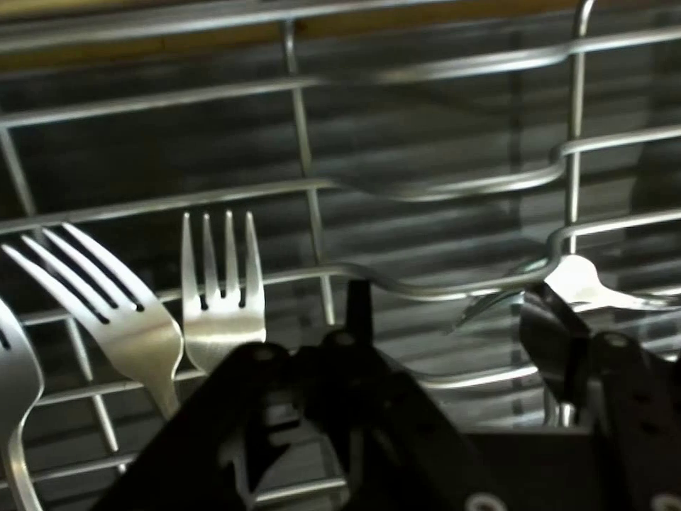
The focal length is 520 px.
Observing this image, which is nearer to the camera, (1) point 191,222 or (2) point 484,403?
(1) point 191,222

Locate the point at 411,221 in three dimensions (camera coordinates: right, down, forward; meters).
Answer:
(0.026, -0.013, 0.189)

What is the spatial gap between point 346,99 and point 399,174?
3.2cm

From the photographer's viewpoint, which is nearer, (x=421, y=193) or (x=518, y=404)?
(x=421, y=193)

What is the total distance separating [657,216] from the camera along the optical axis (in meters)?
0.19

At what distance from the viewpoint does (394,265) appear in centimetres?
19.3

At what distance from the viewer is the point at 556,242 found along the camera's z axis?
0.18 metres

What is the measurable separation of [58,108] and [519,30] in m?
0.14

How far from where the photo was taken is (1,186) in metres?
0.16

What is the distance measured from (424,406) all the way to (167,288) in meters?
0.11

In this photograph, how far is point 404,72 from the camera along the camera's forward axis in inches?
6.59

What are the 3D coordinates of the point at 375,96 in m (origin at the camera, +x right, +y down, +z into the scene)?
(0.012, -0.053, 0.172)

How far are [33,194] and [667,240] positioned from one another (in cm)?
22.5

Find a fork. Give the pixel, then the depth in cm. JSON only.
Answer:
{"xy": [224, 323], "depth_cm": 17.7}

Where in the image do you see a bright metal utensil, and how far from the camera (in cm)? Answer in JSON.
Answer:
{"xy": [579, 279], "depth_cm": 18.5}

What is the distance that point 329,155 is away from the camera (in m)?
0.18

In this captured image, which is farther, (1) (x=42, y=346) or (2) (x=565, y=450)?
(1) (x=42, y=346)

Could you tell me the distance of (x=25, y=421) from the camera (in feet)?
0.62

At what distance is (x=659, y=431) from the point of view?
0.280 ft
